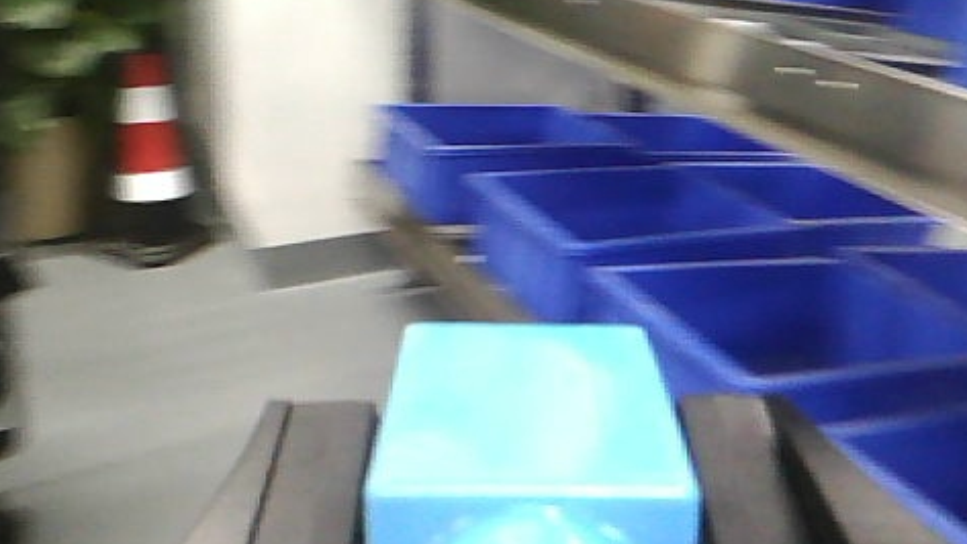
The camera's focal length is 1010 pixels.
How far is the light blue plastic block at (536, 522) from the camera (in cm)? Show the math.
Real span ≈ 3.0 cm
Opposite edges: (366, 522), (698, 522)
Apparent span = 698 - 366 = 332 px
Distance = focal length · real span / apparent span = 1010 · 3.0 / 332 = 9.1 cm
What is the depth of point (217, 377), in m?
2.056
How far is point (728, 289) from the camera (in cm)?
160.5
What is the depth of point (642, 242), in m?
1.617
